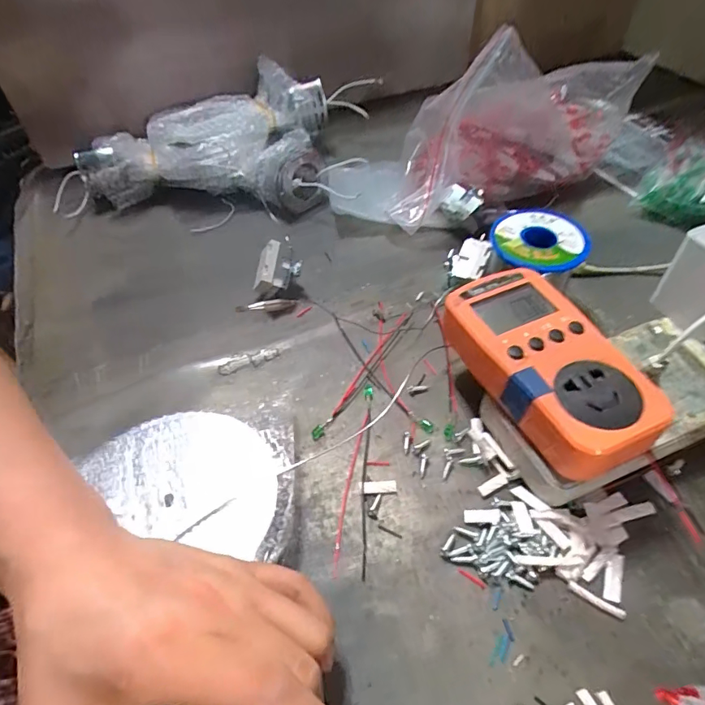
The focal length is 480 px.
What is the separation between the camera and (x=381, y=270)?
41.0cm

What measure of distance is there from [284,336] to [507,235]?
0.582 ft

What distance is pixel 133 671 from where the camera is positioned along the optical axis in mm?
159

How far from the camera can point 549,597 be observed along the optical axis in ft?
0.798

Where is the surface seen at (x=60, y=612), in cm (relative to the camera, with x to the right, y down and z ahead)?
(-10.5, 9.4, 17.3)

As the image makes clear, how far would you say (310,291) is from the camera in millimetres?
402

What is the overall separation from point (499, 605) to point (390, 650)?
0.195 ft

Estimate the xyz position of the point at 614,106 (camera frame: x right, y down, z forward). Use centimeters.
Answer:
(24.5, -23.0, 44.9)

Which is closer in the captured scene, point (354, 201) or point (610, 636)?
point (610, 636)

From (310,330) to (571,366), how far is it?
7.41 inches

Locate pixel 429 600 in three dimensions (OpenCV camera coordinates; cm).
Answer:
(3.9, 12.7, 24.4)

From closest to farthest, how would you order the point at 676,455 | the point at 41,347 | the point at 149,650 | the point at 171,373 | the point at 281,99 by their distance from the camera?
the point at 149,650, the point at 676,455, the point at 171,373, the point at 41,347, the point at 281,99

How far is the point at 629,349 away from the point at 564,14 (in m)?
0.503

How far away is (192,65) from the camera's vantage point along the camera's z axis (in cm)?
52.8

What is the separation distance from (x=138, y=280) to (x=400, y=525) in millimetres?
295

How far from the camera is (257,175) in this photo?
458mm

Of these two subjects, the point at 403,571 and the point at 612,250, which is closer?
the point at 403,571

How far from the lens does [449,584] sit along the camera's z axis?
24.9 centimetres

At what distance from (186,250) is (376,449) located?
25.7 cm

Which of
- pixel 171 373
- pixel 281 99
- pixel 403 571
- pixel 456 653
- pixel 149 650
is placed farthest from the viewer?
pixel 281 99

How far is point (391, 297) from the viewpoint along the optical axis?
0.385 meters

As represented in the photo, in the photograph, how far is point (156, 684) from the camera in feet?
0.516

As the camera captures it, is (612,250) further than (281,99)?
No
